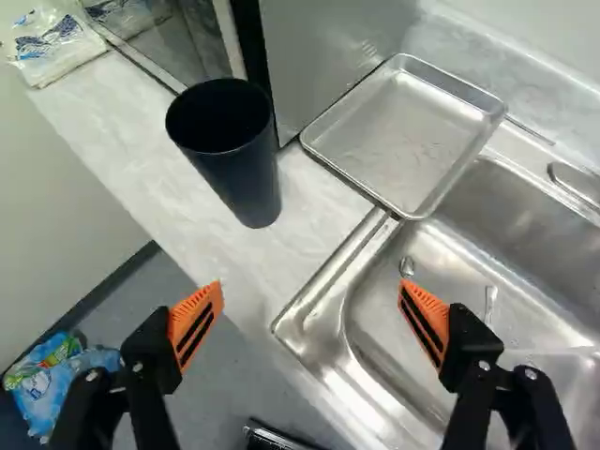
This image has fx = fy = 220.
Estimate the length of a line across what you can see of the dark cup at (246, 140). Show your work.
True size ~ 7.8 cm
Edge pixels: (204, 176), (273, 119)
Size in the image = sqrt((273 - 204)**2 + (176 - 119)**2) = 89 px
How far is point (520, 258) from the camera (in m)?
0.45
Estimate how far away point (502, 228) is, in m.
0.43
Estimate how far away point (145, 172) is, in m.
0.36
